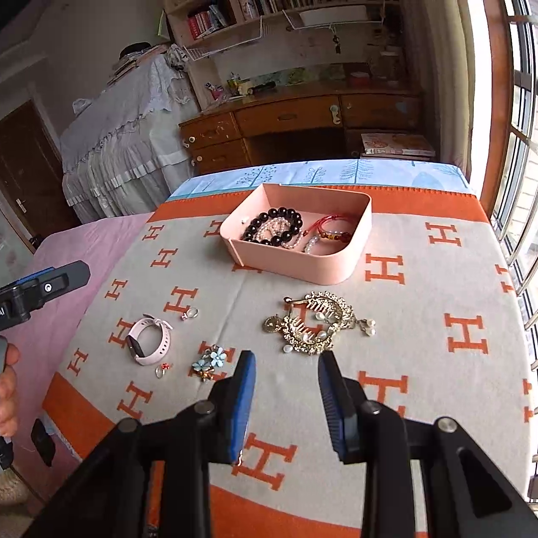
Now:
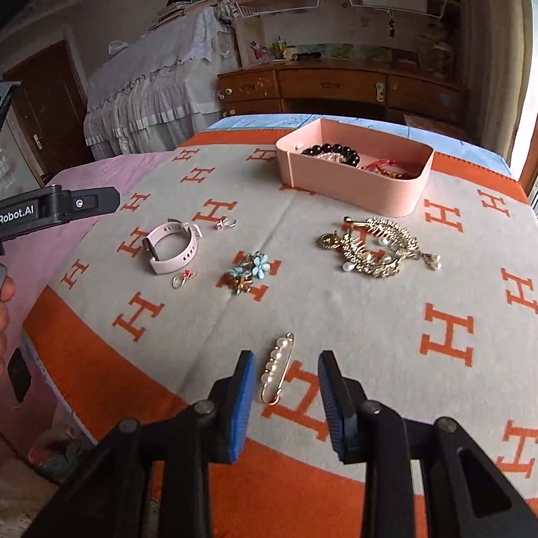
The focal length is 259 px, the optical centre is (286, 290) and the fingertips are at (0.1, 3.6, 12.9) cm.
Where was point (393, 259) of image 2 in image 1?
[327, 335]
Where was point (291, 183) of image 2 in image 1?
[240, 263]
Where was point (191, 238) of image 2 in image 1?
[163, 334]
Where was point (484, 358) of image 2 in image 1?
[418, 414]
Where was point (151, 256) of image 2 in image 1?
[135, 354]
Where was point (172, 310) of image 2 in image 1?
[159, 397]
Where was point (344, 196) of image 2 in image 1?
[287, 271]
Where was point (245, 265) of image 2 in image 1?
[206, 358]
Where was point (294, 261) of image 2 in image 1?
[245, 347]
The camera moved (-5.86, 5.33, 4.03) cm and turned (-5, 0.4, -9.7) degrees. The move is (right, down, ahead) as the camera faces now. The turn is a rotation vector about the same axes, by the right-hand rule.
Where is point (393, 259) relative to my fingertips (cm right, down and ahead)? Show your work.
Same point in image 1: (327, 335)
Lens distortion: too large to triangulate
Depth ≈ 20.3 cm
Right of the camera ≈ 9.0 cm
Down from the camera ≈ -2.6 cm
Offset = (right, down, depth) − fingertips = (9.0, -2.6, 20.3) − (0.1, 3.6, 12.9) = (8.9, -6.2, 7.4) cm
Is that point where the fingertips would close? no
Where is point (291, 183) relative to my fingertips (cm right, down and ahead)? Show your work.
Same point in image 1: (240, 263)
Lens distortion: too large to triangulate
Depth ≈ 28.8 cm
Right of the camera ≈ 0.6 cm
Down from the camera ≈ -12.8 cm
Offset = (right, down, depth) − fingertips = (0.6, -12.8, 28.8) − (0.1, 3.6, 12.9) = (0.5, -16.4, 15.9) cm
Is that point where the fingertips would close? no
